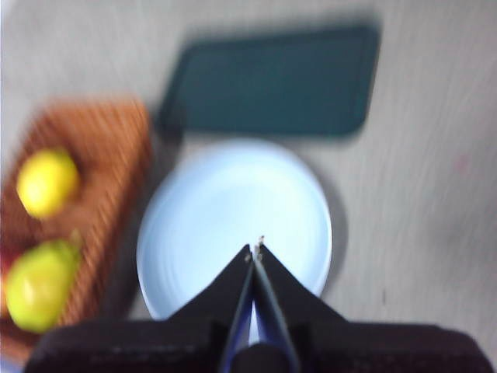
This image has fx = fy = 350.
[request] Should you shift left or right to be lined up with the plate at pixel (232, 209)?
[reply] left
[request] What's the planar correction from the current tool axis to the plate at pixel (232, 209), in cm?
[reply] 2 cm to the left and 9 cm down
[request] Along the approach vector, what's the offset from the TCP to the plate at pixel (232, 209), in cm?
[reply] roughly 24 cm
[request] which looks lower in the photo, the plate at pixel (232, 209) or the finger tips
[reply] the finger tips
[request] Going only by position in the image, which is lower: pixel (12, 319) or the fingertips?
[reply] pixel (12, 319)
